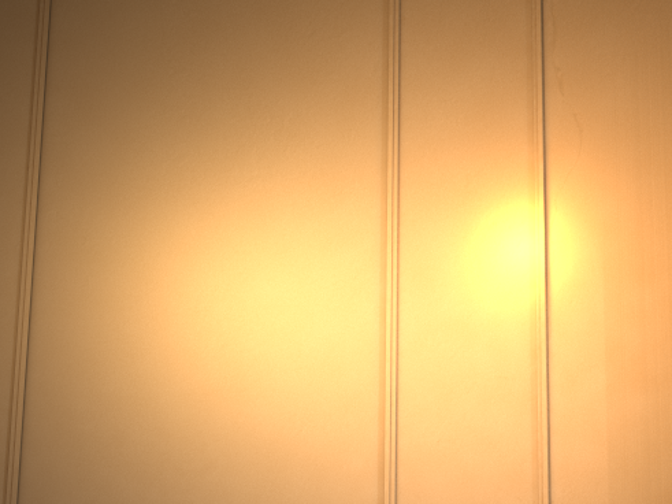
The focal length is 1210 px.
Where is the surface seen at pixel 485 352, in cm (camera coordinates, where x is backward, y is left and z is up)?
(-484, -59, -40)

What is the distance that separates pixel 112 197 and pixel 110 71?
22.8 inches

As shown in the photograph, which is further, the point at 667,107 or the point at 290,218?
the point at 290,218

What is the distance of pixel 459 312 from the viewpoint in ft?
16.2

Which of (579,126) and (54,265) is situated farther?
(54,265)

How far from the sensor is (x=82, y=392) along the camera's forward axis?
17.3ft

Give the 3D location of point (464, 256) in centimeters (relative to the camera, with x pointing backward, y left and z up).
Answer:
(-500, -53, -2)

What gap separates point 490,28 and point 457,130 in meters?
0.46

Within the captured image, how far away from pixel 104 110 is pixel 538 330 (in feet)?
7.21

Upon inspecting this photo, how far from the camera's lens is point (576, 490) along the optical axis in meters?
4.47

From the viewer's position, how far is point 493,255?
4.93m

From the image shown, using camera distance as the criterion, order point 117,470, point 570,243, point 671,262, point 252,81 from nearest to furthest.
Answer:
1. point 671,262
2. point 570,243
3. point 117,470
4. point 252,81

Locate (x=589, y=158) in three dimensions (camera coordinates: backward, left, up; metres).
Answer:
(-4.77, -1.00, 0.38)

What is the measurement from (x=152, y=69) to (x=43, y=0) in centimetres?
56

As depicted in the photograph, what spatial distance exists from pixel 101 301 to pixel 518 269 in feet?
5.89

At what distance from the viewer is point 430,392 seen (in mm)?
4914

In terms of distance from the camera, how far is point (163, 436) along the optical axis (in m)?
5.20

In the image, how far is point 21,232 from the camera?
5464mm

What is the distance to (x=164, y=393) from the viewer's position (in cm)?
525

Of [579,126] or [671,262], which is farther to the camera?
[579,126]

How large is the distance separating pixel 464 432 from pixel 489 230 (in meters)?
0.83

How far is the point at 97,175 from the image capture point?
5.54 m

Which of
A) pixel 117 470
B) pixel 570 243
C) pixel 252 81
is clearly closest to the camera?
pixel 570 243
